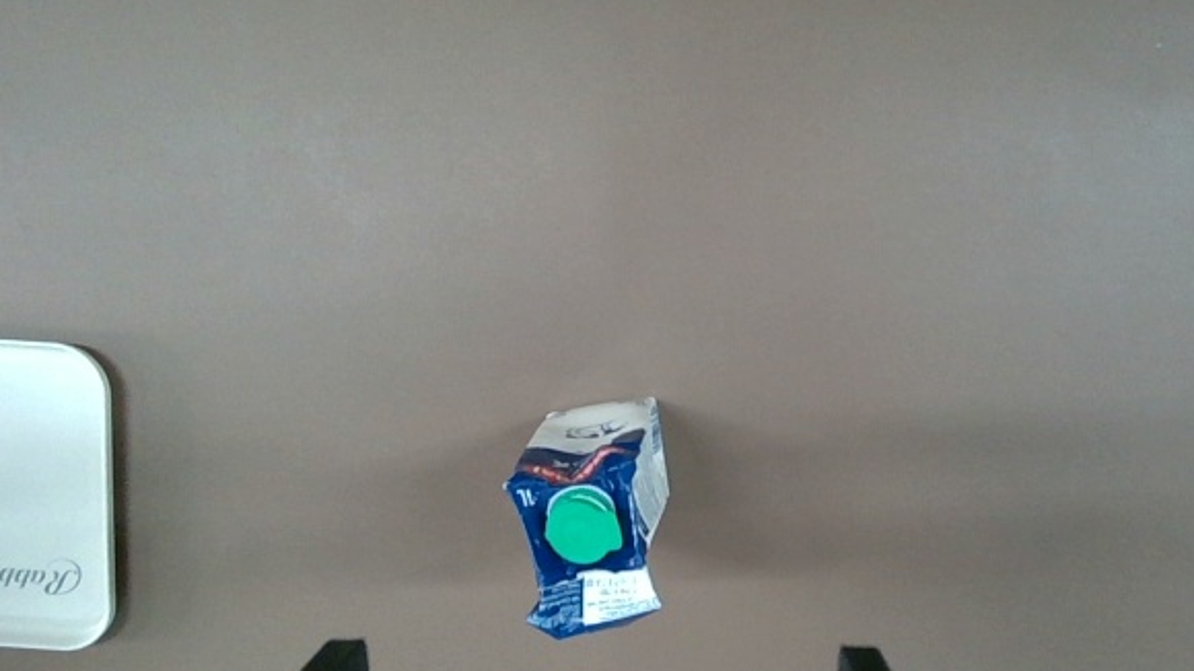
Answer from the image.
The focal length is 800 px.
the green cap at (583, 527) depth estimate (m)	0.349
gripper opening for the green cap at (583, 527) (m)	0.033
